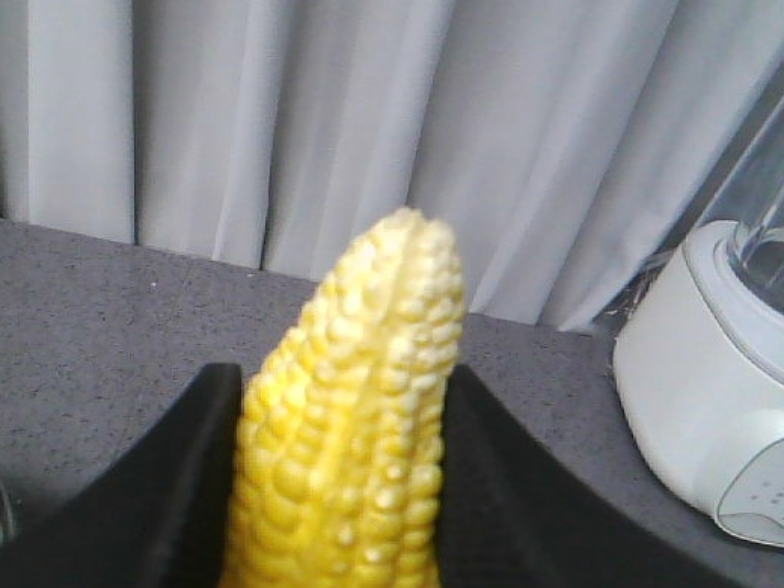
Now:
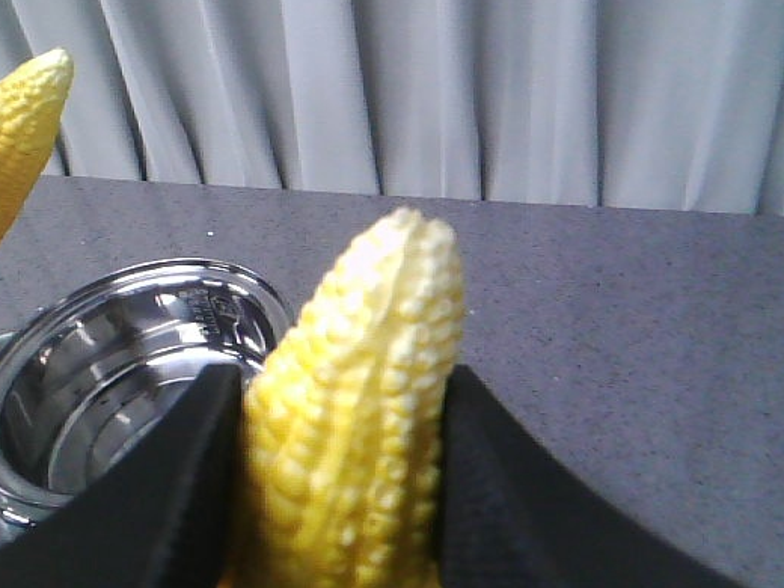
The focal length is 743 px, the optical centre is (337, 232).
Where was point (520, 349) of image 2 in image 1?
hidden
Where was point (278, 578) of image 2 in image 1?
moved
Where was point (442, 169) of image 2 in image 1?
[216, 224]
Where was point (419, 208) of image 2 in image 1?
[183, 269]
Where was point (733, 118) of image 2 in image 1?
[536, 228]
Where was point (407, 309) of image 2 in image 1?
moved
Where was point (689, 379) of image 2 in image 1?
hidden
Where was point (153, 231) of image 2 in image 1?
out of view
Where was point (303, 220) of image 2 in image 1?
[26, 272]
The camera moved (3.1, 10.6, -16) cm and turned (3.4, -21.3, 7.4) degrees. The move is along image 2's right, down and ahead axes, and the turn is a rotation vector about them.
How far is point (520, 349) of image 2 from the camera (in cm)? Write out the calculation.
In image 1: hidden, so can't triangulate
Estimated depth ≈ 64.4 cm
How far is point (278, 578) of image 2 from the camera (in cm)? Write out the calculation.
In image 1: it moved, so can't triangulate
Estimated depth ≈ 10.4 cm
